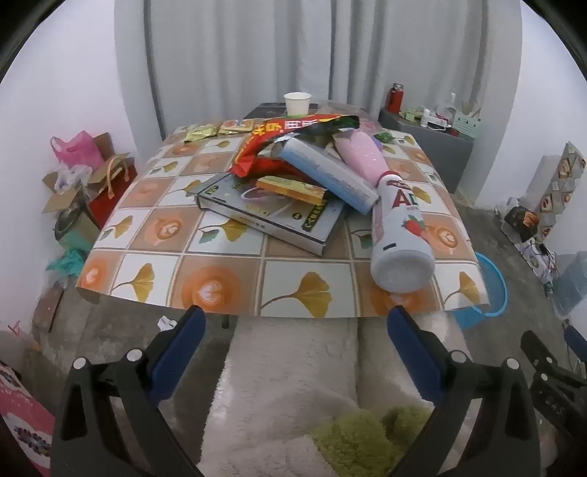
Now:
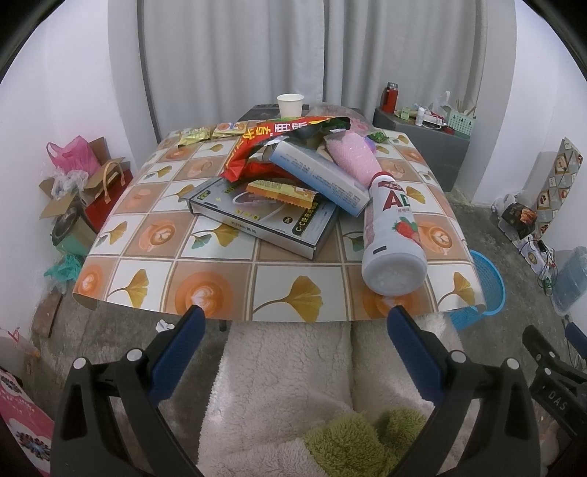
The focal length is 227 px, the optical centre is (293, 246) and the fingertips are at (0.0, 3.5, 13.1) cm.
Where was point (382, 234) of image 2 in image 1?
[392, 231]
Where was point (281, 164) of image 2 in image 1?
[291, 160]
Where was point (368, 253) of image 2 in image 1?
[378, 250]
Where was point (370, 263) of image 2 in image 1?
[379, 260]
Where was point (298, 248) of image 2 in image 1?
[307, 244]
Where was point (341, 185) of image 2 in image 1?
[350, 182]
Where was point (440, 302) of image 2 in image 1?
[446, 301]
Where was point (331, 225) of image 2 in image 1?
[339, 222]
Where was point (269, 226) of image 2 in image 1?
[278, 221]
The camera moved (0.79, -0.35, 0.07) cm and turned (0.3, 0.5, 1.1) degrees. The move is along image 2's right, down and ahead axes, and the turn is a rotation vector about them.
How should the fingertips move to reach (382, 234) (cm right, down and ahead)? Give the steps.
In image 1: (392, 231)
Lens distortion: small
Corrected for the turn = (392, 231) rotated by (-0.3, -0.5, -1.1) degrees = (389, 230)
Parallax in x = 389 - 382 = 7 px, too small to triangulate
Estimated depth ~ 19.7 cm
Right of the camera ~ 8.2 cm
Down from the camera ~ -1.1 cm
From the fingertips = (right, down, depth) - fingertips = (8.2, -1.1, 19.7) - (0.0, 3.5, 13.1) = (8.2, -4.6, 6.6) cm
Between the fingers? no
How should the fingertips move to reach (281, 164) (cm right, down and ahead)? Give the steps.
In image 1: (291, 160)
Lens distortion: small
Corrected for the turn = (291, 160) rotated by (-0.3, -0.5, -1.1) degrees = (287, 161)
Parallax in x = 287 - 281 = 6 px, too small to triangulate
Estimated depth ~ 26.1 cm
Right of the camera ~ -1.4 cm
Down from the camera ~ -9.9 cm
From the fingertips = (right, down, depth) - fingertips = (-1.4, -9.9, 26.1) - (0.0, 3.5, 13.1) = (-1.4, -13.4, 13.0) cm
Between the fingers? no
